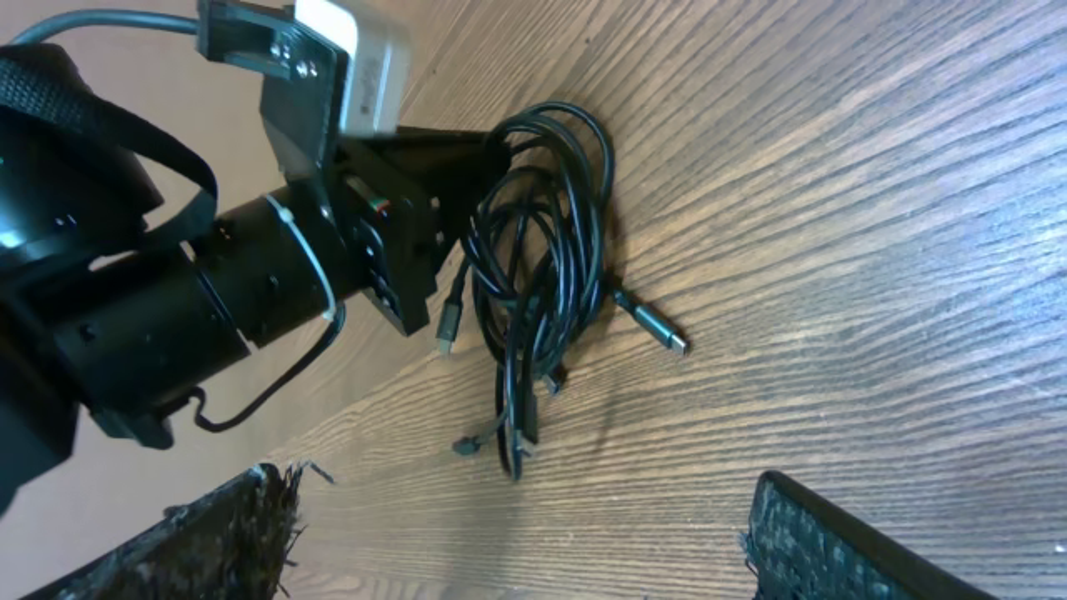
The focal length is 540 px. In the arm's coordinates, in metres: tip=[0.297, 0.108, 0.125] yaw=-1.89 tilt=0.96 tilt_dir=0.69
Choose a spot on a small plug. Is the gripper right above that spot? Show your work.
Small plug: pixel (651, 319)
Going straight down, the gripper lands at: (841, 409)
Gap right in the image ≈ -0.076 m
Gap up in the image ≈ 0.030 m
Image right, in the arm's axes = (cos(yaw), sin(yaw)) = (cos(-1.89), sin(-1.89)) = (-0.314, -0.949)
Image up, in the arm's axes = (-sin(yaw), cos(yaw)) = (0.949, -0.314)
Move = gap right × image right + gap up × image up = -0.076 × (-0.314, -0.949) + 0.030 × (0.949, -0.314) = (0.052, 0.063) m
Target = tip + move = (0.297, 0.108) + (0.052, 0.063) = (0.349, 0.171) m
Distance to move = √(0.052² + 0.063²) = 0.082 m
Lined up (within 0.02 m)? 0.082 ≥ 0.02, so no
